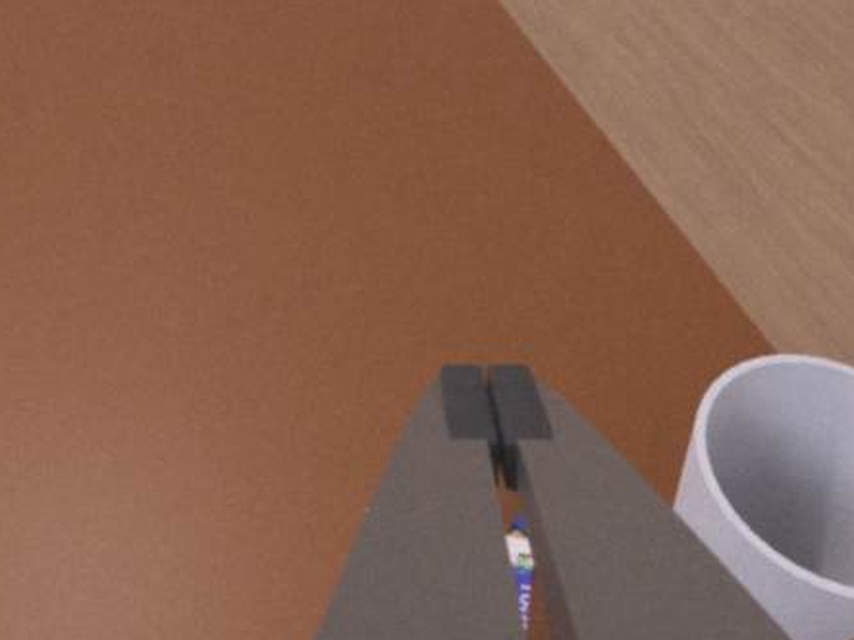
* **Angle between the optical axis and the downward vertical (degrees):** 40 deg
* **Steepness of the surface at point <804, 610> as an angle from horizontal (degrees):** 83 deg
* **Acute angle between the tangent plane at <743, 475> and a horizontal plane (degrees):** 82 deg
